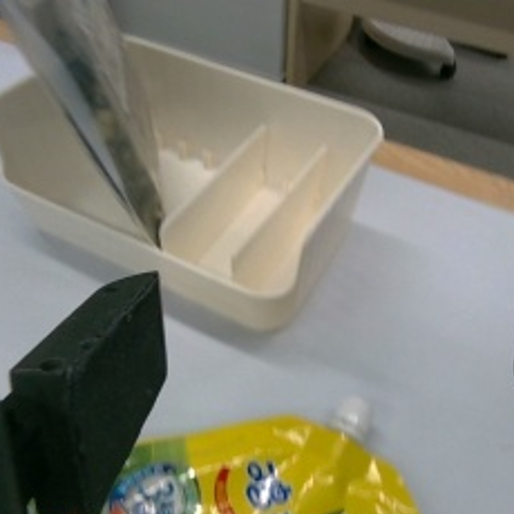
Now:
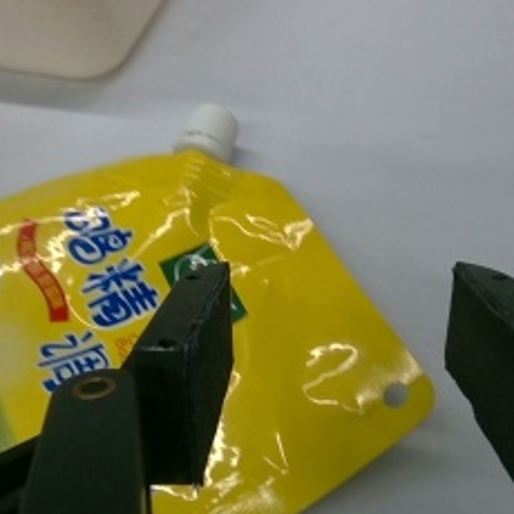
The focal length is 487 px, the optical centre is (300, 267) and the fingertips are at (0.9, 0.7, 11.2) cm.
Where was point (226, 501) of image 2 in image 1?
out of view
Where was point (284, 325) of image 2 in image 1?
out of view
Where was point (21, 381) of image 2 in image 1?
out of view
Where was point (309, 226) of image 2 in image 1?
[415, 512]
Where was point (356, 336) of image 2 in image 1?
out of view
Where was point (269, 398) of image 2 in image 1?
out of view
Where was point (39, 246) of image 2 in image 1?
[228, 488]
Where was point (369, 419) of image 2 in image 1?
out of view
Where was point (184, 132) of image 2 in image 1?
[337, 418]
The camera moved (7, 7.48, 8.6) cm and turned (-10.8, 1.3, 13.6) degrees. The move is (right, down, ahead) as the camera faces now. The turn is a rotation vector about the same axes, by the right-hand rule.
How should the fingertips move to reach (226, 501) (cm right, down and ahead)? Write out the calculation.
Match in image 1: out of view, so can't triangulate
Estimated depth ≈ 12.8 cm
Right of the camera = (x - centre x) · depth / focal length = (226 - 300) · 12.8 / 487 = -1.9 cm
Down from the camera = (y - centre y) · depth / focal length = (501 - 267) · 12.8 / 487 = 6.2 cm
Offset = (right, down, depth) - fingertips = (-1.9, 6.2, 12.8) - (0.9, 0.7, 11.2) = (-2.8, 5.5, 1.6) cm
Would closing now pinch that exact spot? no
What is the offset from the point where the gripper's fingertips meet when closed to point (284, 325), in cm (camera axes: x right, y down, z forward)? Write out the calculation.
Match in image 1: out of view, so can't triangulate
Estimated depth ≈ 15.2 cm
Right of the camera = (x - centre x) · depth / focal length = (284 - 300) · 15.2 / 487 = -0.5 cm
Down from the camera = (y - centre y) · depth / focal length = (325 - 267) · 15.2 / 487 = 1.8 cm
Offset = (right, down, depth) - fingertips = (-0.5, 1.8, 15.2) - (0.9, 0.7, 11.2) = (-1.4, 1.1, 4.0) cm
Would closing now pinch that exact spot? no
